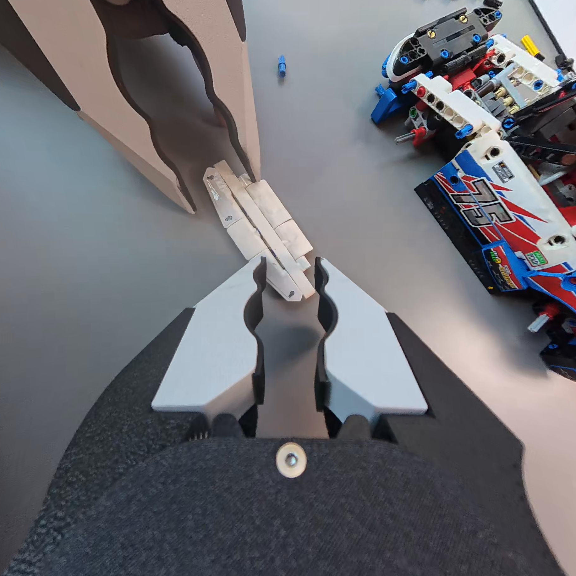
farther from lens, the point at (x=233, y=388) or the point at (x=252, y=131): The point at (x=252, y=131).
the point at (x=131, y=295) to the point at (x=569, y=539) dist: 32.2 cm.
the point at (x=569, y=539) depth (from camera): 16.8 cm.
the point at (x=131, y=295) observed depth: 14.8 cm.
